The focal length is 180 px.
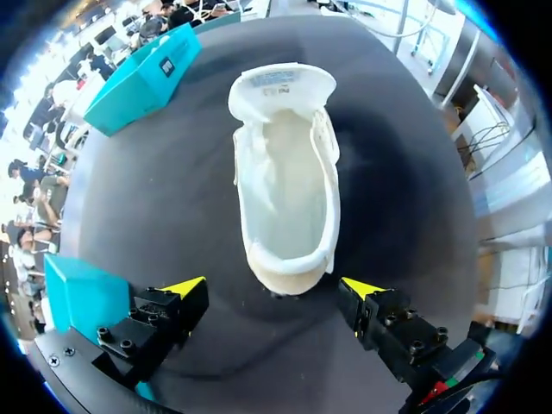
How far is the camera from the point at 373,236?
20.6 centimetres

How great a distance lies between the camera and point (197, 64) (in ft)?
1.264

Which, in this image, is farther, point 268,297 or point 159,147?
point 159,147

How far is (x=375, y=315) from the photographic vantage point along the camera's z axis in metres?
0.058

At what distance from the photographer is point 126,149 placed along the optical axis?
13.03 inches

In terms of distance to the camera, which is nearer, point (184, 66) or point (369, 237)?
point (369, 237)

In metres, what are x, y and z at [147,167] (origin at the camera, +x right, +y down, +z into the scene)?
(-0.256, -0.087, 0.295)

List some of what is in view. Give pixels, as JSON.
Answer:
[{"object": "shoe", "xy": [289, 191]}]

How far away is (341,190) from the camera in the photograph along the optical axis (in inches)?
8.93

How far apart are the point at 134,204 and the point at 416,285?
48.6 centimetres

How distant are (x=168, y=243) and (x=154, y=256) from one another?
3.9 centimetres

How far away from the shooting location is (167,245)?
0.804ft

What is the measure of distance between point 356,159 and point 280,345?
0.273 meters

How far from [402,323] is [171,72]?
59.7 cm

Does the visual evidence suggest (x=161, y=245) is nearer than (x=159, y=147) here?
Yes

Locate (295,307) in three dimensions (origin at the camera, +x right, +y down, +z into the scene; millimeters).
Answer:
(25, 117, 199)

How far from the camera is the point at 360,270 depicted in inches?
7.81

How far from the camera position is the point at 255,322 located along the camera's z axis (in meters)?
0.201
